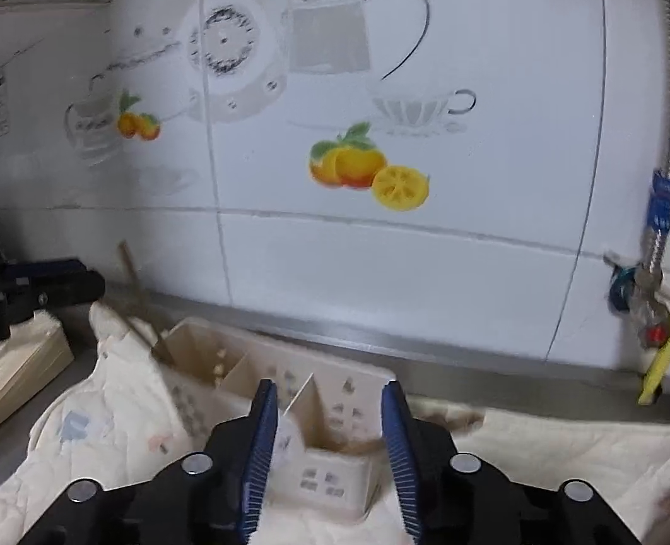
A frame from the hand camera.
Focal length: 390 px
the spot at pixel (431, 269) / the white caddy at (327, 472) distance: 7.3 inches
further back: the spot at pixel (91, 187) or the white caddy at (327, 472): the spot at pixel (91, 187)
the spot at pixel (346, 153) observed depth: 11.9 inches
range to the spot at pixel (55, 211): 18.0 inches
